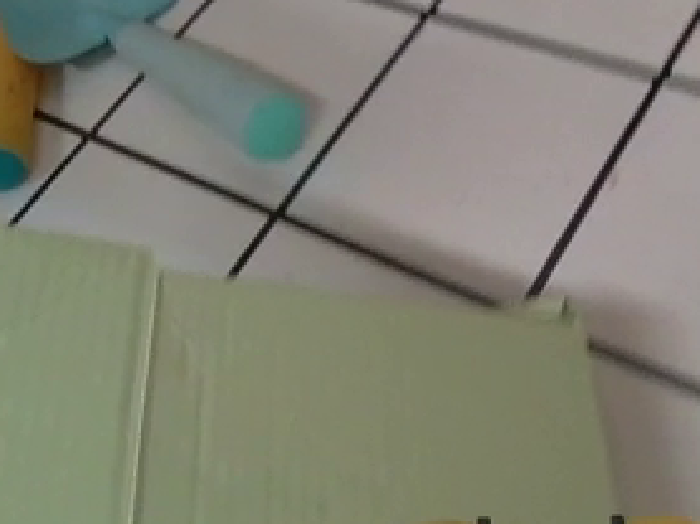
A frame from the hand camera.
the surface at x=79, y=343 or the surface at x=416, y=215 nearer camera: The surface at x=79, y=343.
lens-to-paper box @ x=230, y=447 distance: 20.5 centimeters.
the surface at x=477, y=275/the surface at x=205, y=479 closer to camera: The surface at x=205, y=479.
